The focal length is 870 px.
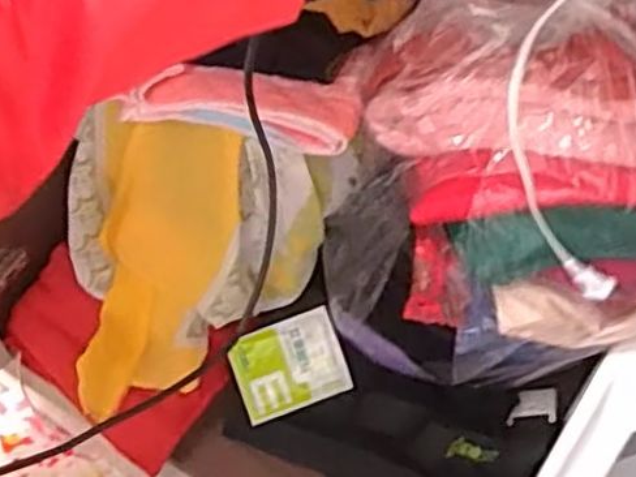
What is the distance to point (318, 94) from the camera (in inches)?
30.62

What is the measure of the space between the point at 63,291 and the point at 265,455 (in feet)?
0.90

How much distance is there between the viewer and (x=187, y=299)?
0.89 meters

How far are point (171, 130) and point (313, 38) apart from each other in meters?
0.19

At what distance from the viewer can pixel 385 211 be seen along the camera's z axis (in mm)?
774

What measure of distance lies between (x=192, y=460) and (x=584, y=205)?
46.7 centimetres

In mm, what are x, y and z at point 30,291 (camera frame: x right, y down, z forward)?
(-308, 57, 922)

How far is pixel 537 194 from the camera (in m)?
0.69

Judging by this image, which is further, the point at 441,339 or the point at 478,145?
the point at 441,339

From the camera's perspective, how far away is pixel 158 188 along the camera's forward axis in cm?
88.5

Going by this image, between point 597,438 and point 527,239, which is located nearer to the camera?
point 527,239

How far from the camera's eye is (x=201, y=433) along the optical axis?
89.2 cm

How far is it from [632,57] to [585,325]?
0.23 meters

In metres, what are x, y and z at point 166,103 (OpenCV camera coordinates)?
(-0.140, -0.124, 0.798)

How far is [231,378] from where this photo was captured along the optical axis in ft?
2.93

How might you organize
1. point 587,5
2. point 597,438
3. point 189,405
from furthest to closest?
point 189,405, point 597,438, point 587,5

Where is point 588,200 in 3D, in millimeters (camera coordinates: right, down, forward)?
(207, -29, 680)

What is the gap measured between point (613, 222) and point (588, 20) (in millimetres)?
157

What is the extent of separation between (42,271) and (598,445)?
1.921ft

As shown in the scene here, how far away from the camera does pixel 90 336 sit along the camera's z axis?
2.904 feet

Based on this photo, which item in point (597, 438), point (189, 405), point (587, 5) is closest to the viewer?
point (587, 5)

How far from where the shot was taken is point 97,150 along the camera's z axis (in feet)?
2.90

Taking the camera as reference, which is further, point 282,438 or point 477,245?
point 282,438
